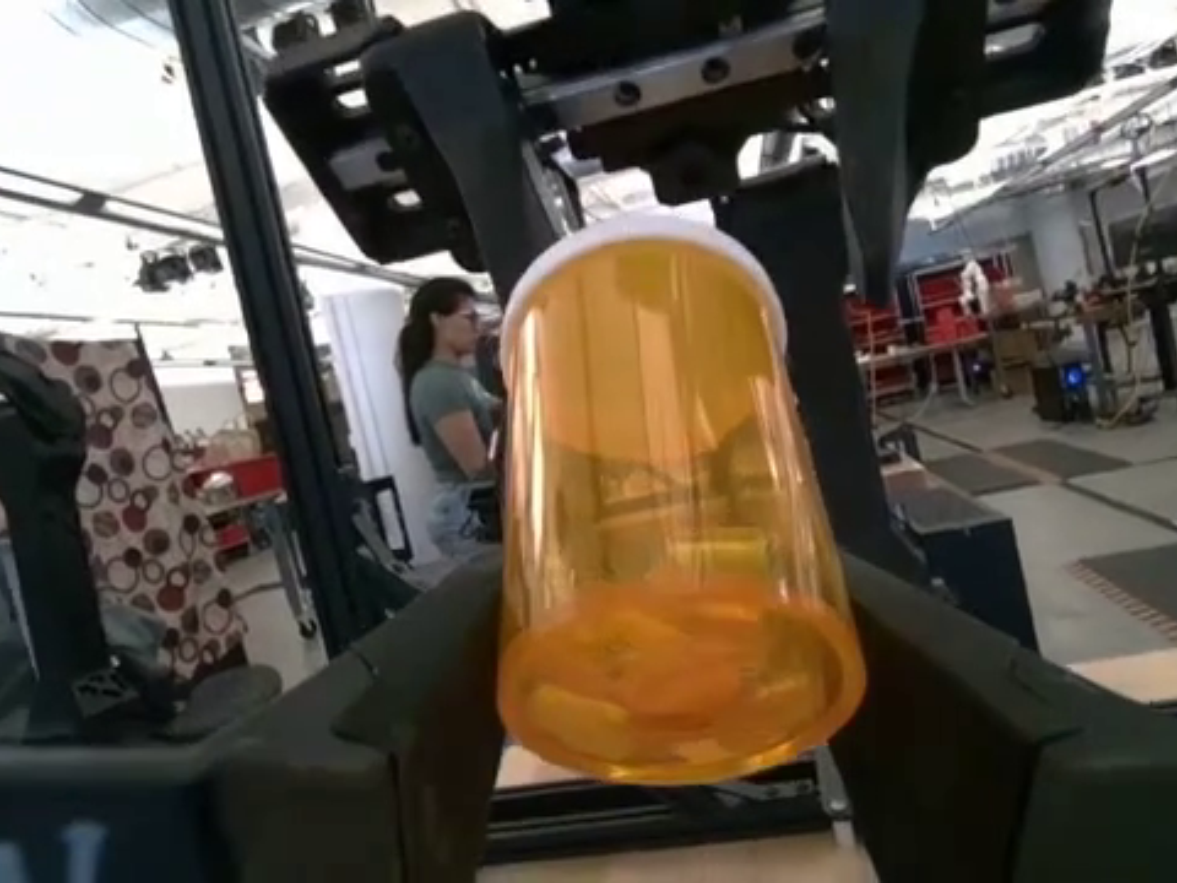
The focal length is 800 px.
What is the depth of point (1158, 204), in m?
4.943
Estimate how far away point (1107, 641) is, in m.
2.495
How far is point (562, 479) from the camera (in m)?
0.095
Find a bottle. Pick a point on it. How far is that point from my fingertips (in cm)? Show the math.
Where the fingertips would meet: pixel (677, 570), depth ≈ 10.9 cm
Bottle: pixel (680, 663), depth ≈ 8.6 cm
Ahead = object depth − fingertip depth = 8.6 − 10.9 = -2.3 cm
Right of the fingertips ≈ -0.2 cm
Down from the fingertips ≈ 0.6 cm
Straight-line distance = √(ahead² + right² + down²) = √((-2.3)² + (-0.2)² + 0.6²) = 2.4 cm
